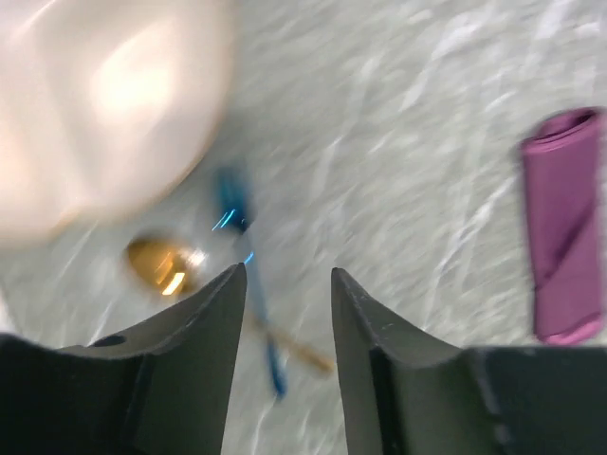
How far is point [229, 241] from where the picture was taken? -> Roughly 28.0 cm.
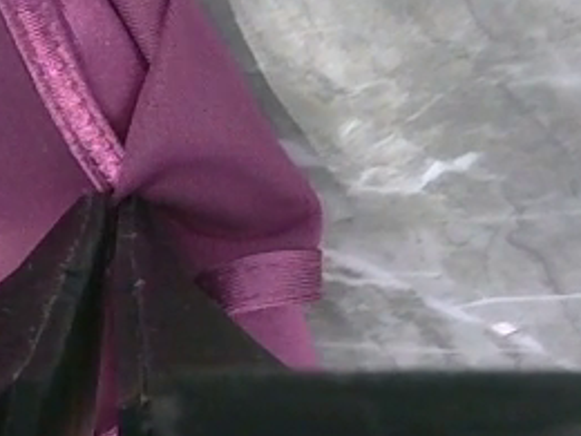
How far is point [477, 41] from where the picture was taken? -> Roughly 13.5 cm.
